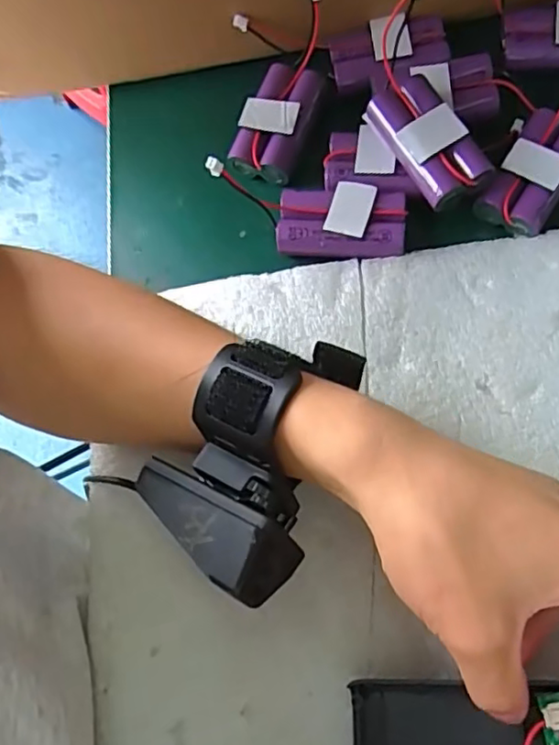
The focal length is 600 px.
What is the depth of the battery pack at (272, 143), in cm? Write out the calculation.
Opposite edges: (311, 69), (267, 182)
True span ≈ 6.8 cm
Apparent span = sqrt((311 - 267)^2 + (182 - 69)^2) = 121 px
Distance = focal length * true span / apparent span = 600 * 6.8 / 121 = 33.7 cm
